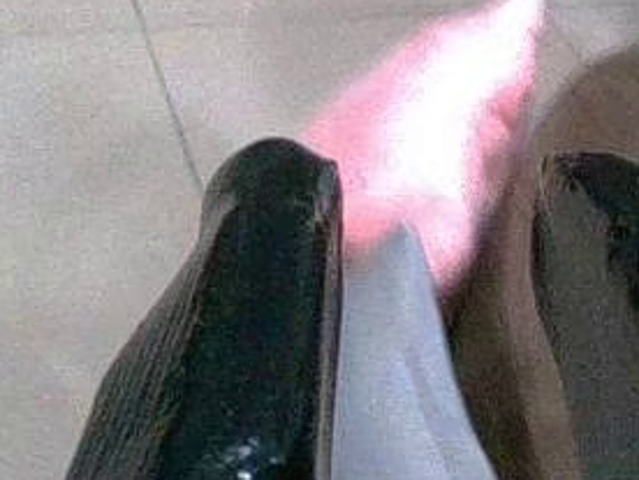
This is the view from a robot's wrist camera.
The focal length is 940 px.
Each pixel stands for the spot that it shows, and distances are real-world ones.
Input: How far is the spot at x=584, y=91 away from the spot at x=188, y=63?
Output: approx 549 millimeters
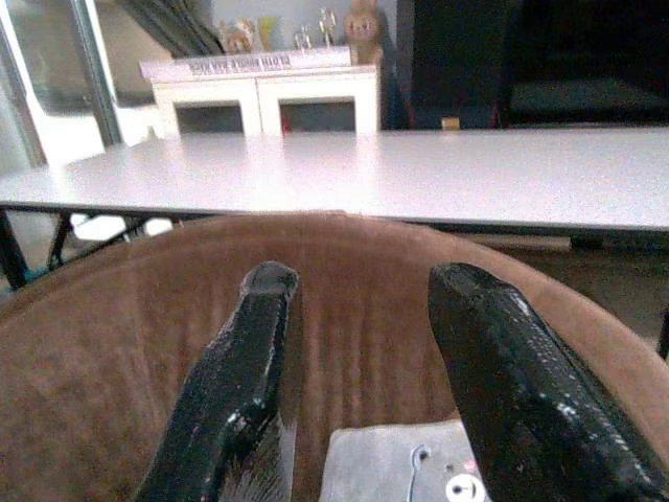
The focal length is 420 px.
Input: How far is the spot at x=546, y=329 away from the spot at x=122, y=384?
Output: approx 539 millimeters
